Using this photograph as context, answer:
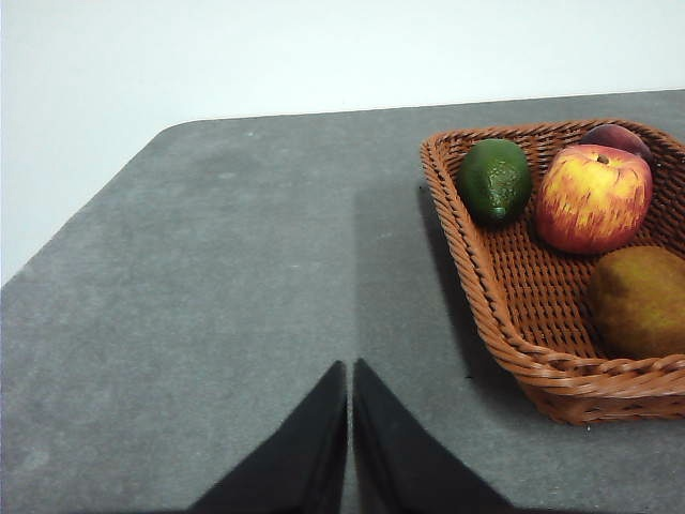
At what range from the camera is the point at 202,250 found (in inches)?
15.85

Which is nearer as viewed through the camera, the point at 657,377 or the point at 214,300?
the point at 657,377

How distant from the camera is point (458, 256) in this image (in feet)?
0.879

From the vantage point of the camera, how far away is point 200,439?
0.248 metres

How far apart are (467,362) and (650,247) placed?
0.118 m

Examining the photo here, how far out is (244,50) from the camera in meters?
0.651

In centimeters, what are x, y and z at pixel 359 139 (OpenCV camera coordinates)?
(1.0, -14.6, 60.3)

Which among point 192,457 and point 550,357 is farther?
point 192,457

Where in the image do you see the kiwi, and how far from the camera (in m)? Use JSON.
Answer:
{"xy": [640, 300], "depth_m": 0.240}

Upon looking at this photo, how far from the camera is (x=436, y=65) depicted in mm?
669

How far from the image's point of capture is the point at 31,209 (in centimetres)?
77.1

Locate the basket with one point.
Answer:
(504, 289)

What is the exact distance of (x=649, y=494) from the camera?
0.210m

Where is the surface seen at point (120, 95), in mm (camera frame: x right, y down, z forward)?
(-321, -225, 681)

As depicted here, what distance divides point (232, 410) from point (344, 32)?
0.539m

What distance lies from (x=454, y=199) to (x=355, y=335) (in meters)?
0.110

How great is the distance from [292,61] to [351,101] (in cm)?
9.6

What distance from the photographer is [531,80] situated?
0.684m

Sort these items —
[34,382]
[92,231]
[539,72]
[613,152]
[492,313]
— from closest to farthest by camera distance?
[492,313] → [34,382] → [613,152] → [92,231] → [539,72]
